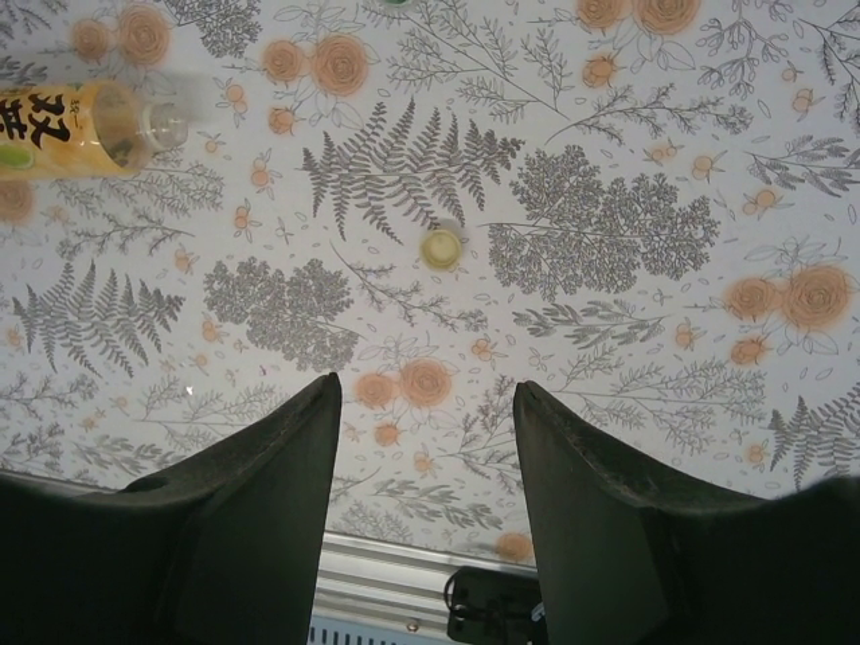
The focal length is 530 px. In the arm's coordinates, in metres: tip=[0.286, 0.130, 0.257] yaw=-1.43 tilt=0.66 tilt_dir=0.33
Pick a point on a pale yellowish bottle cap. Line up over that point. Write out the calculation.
Pale yellowish bottle cap: at (440, 245)
Going straight down, the gripper lands at: (480, 273)
Offset right in the picture ≈ -0.029 m
Offset up in the picture ≈ 0.021 m
Picture right, in the arm's axes = (cos(yaw), sin(yaw)) = (cos(-1.43), sin(-1.43)) = (0.140, -0.990)
Picture up, in the arm's axes = (-sin(yaw), cos(yaw)) = (0.990, 0.140)
Move = offset right * picture right + offset up * picture up = -0.029 * (0.140, -0.990) + 0.021 * (0.990, 0.140) = (0.017, 0.032) m
New position = tip + move = (0.286, 0.130) + (0.017, 0.032) = (0.303, 0.162) m
Distance to move = sqrt(0.017^2 + 0.032^2) = 0.036 m
Lined up already (within 0.02 m)? 0.036 >= 0.02, so no
